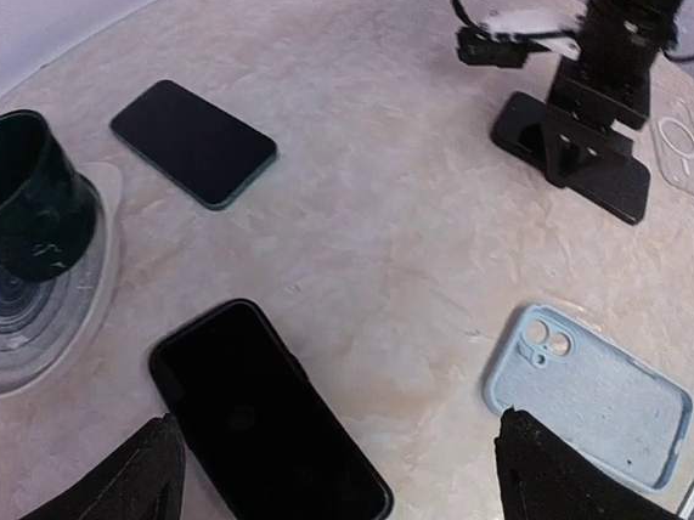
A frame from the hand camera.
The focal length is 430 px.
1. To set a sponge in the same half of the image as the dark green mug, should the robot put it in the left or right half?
left
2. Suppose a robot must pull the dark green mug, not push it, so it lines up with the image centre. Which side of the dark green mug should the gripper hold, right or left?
right
